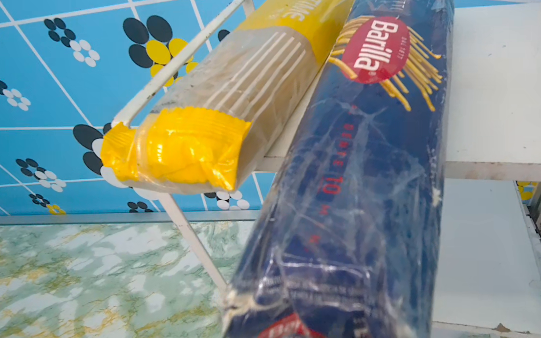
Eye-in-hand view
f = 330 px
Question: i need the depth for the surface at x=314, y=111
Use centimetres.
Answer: approx. 12.9 centimetres

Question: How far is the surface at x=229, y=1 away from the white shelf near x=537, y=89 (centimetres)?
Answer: approx. 35.6 centimetres

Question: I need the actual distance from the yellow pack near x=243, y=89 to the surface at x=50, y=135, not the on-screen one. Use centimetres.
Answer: approx. 60.3 centimetres

